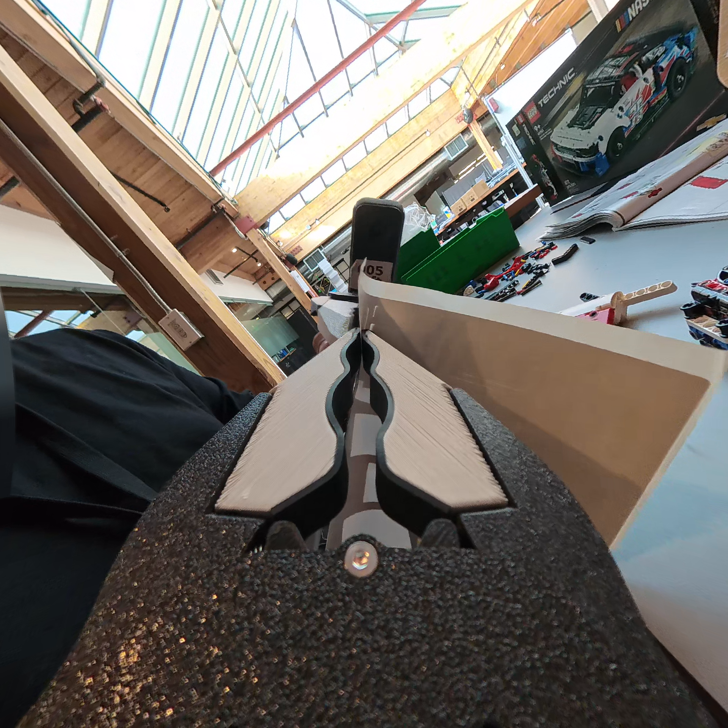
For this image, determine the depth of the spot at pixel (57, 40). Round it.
1.91 meters
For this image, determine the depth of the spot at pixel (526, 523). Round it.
0.06 meters
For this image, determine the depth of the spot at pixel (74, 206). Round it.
0.91 meters
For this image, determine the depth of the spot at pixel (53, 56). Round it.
1.97 meters
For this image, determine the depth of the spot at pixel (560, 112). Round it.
0.70 meters
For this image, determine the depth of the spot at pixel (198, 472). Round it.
0.07 meters
